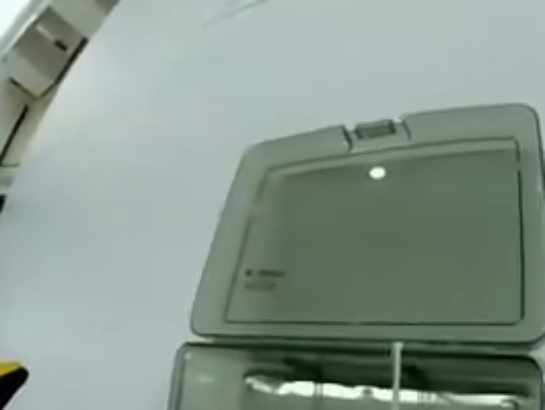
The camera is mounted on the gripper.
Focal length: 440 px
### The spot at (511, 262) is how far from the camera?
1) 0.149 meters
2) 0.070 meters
1

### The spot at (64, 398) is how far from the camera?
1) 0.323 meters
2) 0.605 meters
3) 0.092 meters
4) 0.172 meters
1

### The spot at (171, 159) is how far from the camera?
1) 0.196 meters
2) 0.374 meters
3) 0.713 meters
2

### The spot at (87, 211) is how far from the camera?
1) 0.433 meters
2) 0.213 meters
1

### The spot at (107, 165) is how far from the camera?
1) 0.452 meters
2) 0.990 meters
1

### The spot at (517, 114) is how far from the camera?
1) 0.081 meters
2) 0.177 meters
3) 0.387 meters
2

